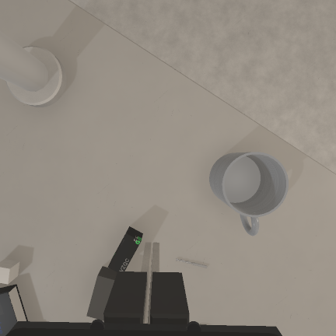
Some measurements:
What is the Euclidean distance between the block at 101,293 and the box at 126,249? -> Around 3.3 inches.
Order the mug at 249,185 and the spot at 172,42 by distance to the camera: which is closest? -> Should be the mug at 249,185.
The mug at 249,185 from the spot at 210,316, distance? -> Close to 9.3 inches.
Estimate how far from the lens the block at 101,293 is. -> Depth: 14.3 inches.
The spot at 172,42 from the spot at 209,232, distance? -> Close to 36.2 inches.
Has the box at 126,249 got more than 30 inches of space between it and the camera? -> no
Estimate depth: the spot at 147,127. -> It's 15.1 inches away.
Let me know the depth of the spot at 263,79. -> Close to 41.6 inches.
